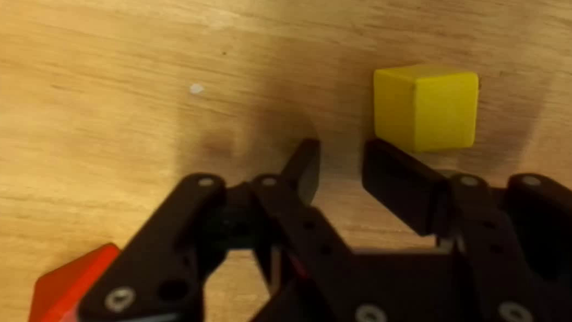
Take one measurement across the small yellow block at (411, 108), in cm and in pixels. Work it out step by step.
True size ≈ 3.5 cm
Opposite edges: (374, 108), (476, 108)
Size in pixels = 476 − 374 = 102 px
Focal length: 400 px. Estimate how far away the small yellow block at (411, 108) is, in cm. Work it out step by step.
Distance = focal length × true size ÷ size in pixels = 400 × 3.5 ÷ 102 = 13.7 cm
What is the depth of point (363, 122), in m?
0.158
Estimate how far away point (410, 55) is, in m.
0.148
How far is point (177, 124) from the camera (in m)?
0.160
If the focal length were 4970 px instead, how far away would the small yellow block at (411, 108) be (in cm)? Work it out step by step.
Distance = focal length × true size ÷ size in pixels = 4970 × 3.5 ÷ 102 = 170.5 cm
